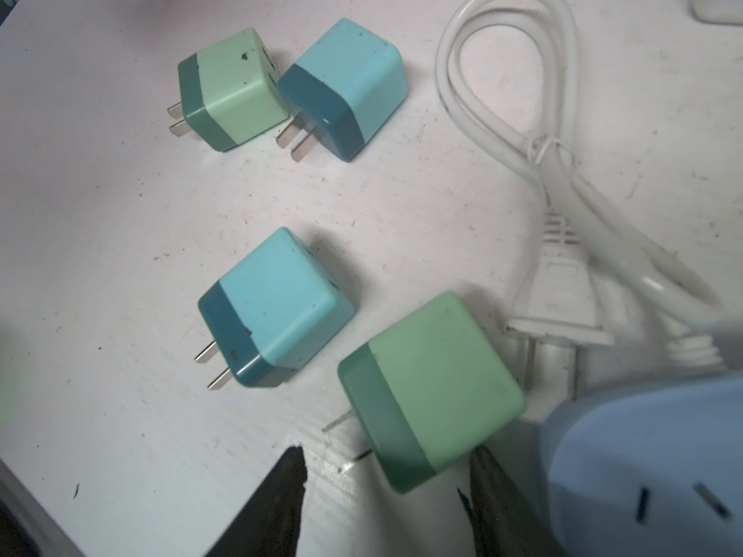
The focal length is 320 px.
Right now, the blue plug located at (277, 304) is 6.0cm from the gripper tips.
The side of the gripper that the pale blue socket block located at (696, 468) is on is the right.
Centering the claw on the green plug located at (429, 389) means moving it 1.4cm to the right and 1.7cm up.
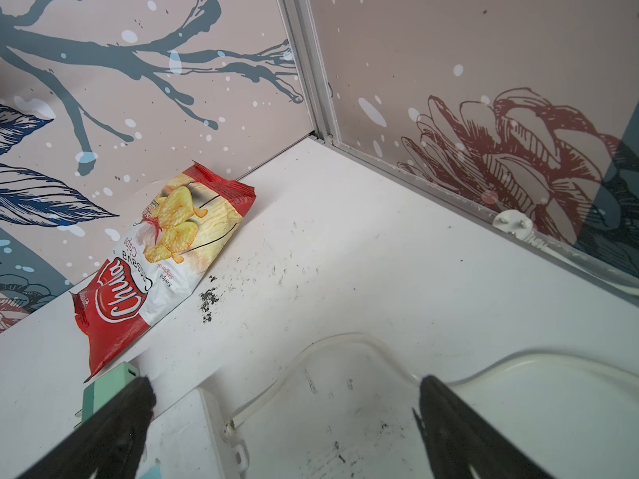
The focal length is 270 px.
Right now, the long power strip located at (193, 435) is 15.6cm from the gripper tips.
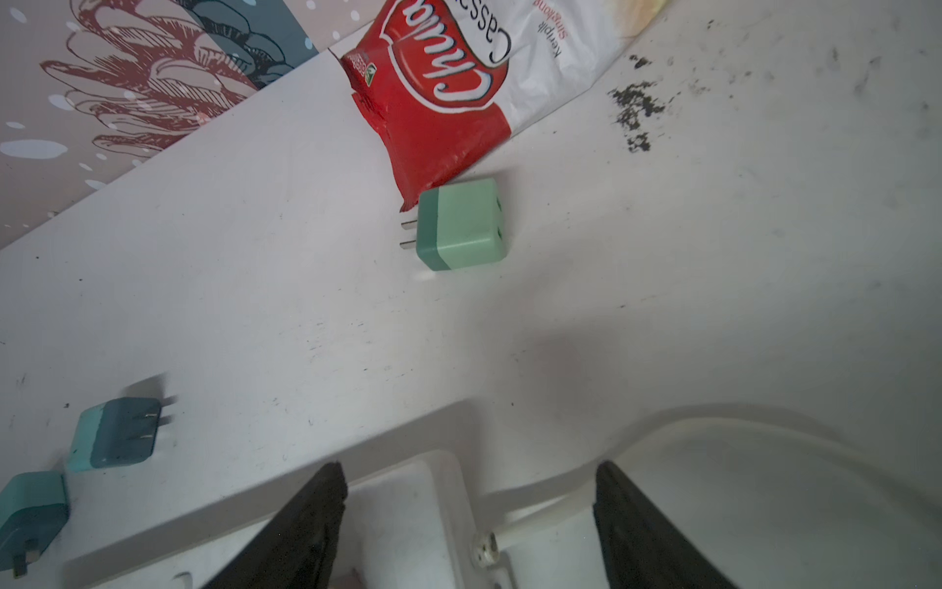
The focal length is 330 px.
Right now, the green plug located at (461, 225) is 11.5cm from the gripper tips.
